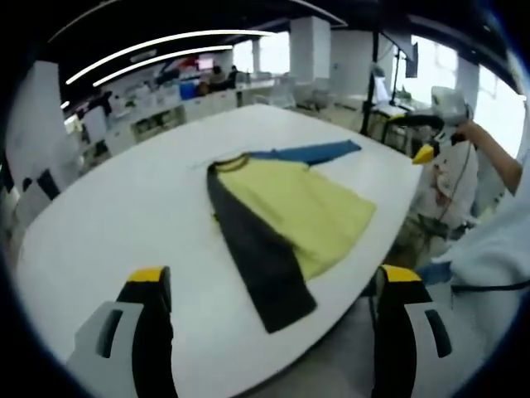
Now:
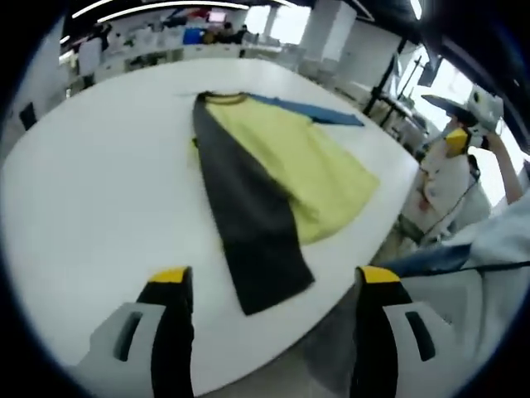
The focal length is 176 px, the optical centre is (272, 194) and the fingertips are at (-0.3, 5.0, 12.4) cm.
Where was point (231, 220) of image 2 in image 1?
[252, 276]
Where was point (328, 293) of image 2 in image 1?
[330, 313]
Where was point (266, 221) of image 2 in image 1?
[276, 270]
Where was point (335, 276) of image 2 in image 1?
[336, 300]
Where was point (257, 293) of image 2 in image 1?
[275, 317]
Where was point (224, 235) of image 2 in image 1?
[247, 284]
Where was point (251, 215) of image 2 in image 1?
[265, 268]
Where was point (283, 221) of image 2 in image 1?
[289, 267]
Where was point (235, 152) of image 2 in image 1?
[247, 219]
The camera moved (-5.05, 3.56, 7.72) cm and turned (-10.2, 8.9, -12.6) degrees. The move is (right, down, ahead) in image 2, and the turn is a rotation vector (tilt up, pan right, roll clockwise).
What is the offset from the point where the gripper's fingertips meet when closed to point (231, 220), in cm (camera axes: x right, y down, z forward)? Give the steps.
In image 1: (252, 276)
Lens distortion: too large to triangulate
Estimated depth ≈ 18.8 cm
Right of the camera = (x − centre x) × depth ÷ focal length = (231 − 272) × 18.8 ÷ 176 = -4.4 cm
Down from the camera = (y − centre y) × depth ÷ focal length = (220 − 194) × 18.8 ÷ 176 = 2.8 cm
Offset = (right, down, depth) − fingertips = (-4.4, 2.8, 18.8) − (-0.3, 5.0, 12.4) = (-4.1, -2.2, 6.4) cm
Is that point where the fingertips would close? no
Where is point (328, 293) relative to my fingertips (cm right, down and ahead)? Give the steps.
In image 1: (330, 313)
Lens distortion: large, but it has little effect on this depth
With the camera's turn undone = (330, 313) rotated by (10.2, -8.9, 12.6) degrees = (277, 275)
Shift in x = 277 − 328 = -51 px
Pixels from centre = 277 − 272 = 5 px
Depth = (focal length × move right − pixels from centre × move ahead) ÷ shift = (176 × (-5.05) − 5 × 7.72) ÷ (-51) = (-888.8 − 38.6) ÷ (-51) = -927.4 ÷ (-51) = 18.2 cm
Right of the camera ≈ 6.9 cm
Down from the camera ≈ 12.2 cm
Offset = (right, down, depth) − fingertips = (6.9, 12.2, 18.2) − (-0.3, 5.0, 12.4) = (7.2, 7.2, 5.8) cm
Is that point where the fingertips would close? no
